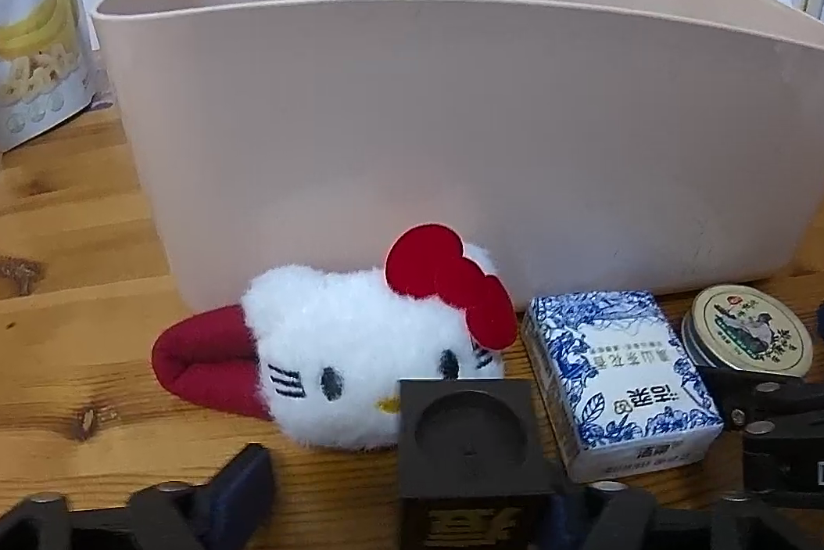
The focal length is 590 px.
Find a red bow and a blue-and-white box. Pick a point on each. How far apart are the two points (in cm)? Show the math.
Red bow: at (425, 264), depth ≈ 14.9 cm
Blue-and-white box: at (629, 405), depth ≈ 15.6 cm
Difference in the image plane ≈ 7.1 cm
Depth difference = 15.6 - 14.9 = 0.7 cm
Total distance = √(difference in the image plane² + depth difference²) = √(7.1² + 0.7²) = 7.1 cm
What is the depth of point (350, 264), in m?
0.172
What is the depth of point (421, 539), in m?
0.120
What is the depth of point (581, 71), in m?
0.132
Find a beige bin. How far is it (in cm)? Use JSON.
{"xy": [612, 119], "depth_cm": 14.4}
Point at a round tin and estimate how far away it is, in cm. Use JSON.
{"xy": [738, 327], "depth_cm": 18.1}
